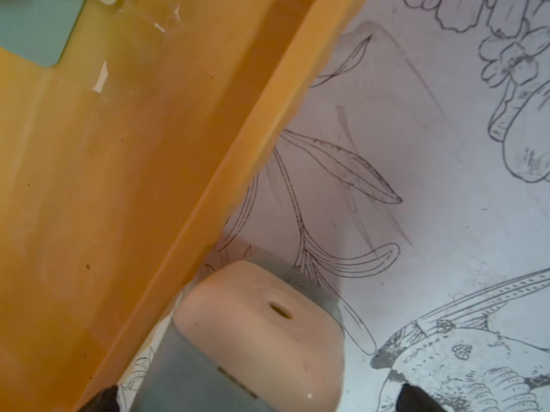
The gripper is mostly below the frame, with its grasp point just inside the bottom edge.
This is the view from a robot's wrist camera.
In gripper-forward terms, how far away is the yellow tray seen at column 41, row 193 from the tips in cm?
12.4 cm
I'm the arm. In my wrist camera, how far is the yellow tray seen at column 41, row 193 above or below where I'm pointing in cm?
2.3 cm up
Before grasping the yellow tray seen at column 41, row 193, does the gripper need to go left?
Yes
